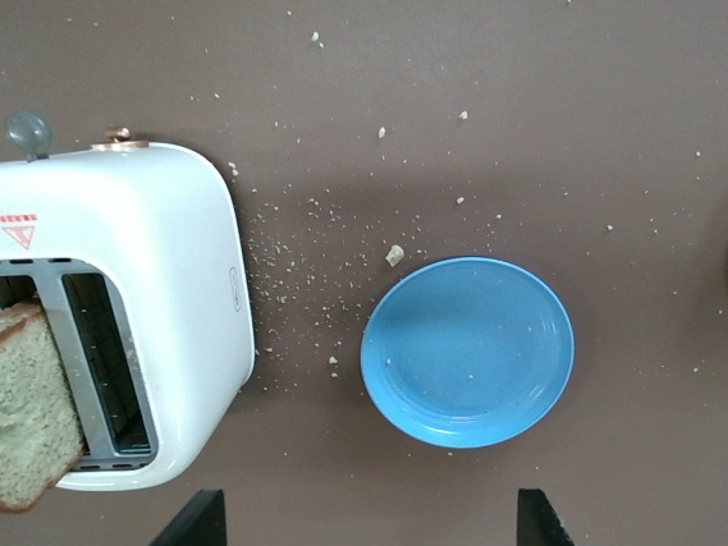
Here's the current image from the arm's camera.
my fingertips and the slice: how far apart? No need to be exact. Don't use digits.
Answer:
Twenty-four centimetres.
